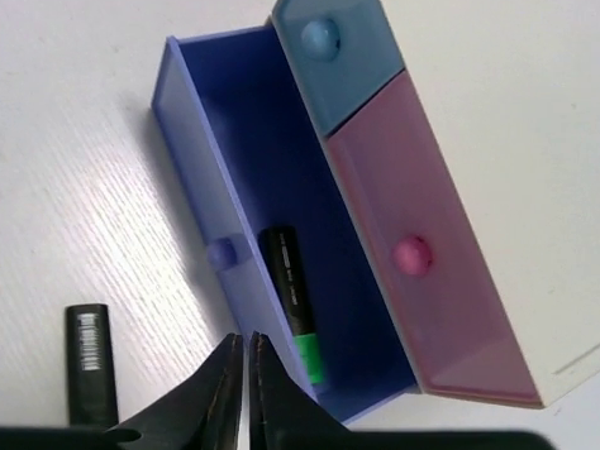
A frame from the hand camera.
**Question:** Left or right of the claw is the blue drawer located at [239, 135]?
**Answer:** left

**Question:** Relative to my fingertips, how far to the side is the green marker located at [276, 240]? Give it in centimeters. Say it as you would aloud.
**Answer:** right: one centimetre

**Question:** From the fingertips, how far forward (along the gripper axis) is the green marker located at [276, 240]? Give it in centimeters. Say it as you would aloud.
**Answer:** fifteen centimetres

